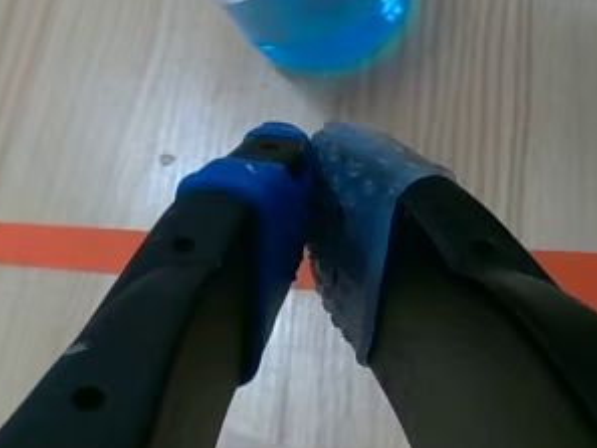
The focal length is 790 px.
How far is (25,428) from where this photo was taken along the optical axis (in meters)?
0.064

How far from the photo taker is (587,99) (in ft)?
0.952

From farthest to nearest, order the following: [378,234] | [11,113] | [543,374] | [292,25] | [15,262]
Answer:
[11,113]
[15,262]
[292,25]
[378,234]
[543,374]

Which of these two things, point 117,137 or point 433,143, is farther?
point 117,137

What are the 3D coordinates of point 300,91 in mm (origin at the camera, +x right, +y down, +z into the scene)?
(0, -56, 331)

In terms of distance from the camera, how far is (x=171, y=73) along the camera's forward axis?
1.173ft

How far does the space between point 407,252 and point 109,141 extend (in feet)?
0.910

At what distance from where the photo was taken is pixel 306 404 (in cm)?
28.5

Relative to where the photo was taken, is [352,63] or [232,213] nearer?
[232,213]

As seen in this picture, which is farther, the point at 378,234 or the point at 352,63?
the point at 352,63

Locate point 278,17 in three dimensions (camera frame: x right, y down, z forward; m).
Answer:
(-0.007, -0.073, 0.274)

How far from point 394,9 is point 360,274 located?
8.49 inches

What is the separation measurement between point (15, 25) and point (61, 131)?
8.2 cm

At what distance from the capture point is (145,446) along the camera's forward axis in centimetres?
6.5

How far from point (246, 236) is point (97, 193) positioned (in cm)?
26.6

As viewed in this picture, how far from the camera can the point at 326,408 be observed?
282 millimetres

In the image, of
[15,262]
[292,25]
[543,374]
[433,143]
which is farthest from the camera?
[15,262]

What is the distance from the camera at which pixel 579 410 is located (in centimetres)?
6.9

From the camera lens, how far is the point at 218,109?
1.121 ft

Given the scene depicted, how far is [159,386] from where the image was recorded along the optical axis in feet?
0.228

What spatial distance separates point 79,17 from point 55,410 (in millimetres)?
358

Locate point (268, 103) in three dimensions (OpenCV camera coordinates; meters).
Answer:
(-0.013, -0.051, 0.334)

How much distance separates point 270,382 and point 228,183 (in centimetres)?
20.2
